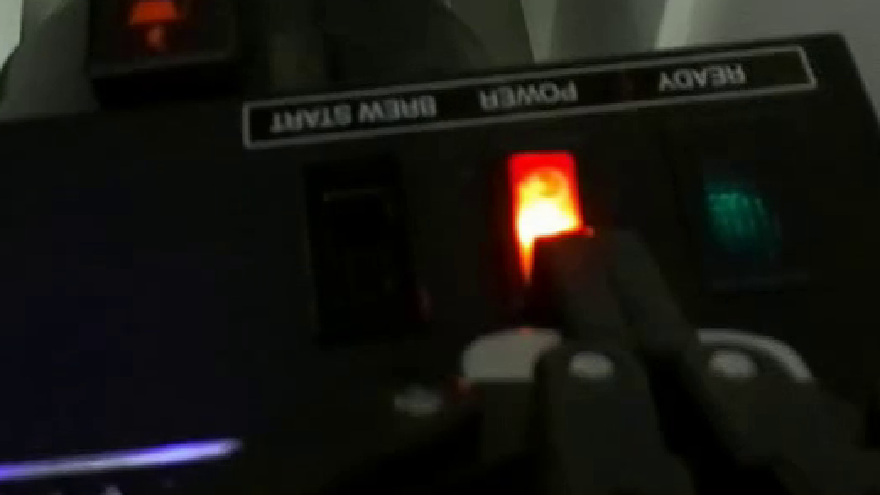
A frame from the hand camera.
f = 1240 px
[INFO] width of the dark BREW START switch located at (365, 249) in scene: 1.5 cm
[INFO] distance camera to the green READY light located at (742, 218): 18.6 cm
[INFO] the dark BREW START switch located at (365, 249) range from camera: 18.6 cm
